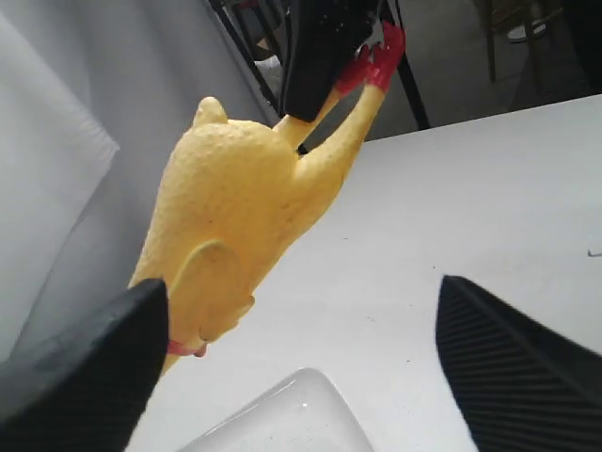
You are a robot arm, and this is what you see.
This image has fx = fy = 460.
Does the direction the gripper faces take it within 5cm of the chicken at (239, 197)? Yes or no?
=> Yes
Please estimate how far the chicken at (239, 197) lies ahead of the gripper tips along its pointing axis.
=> 5.0cm
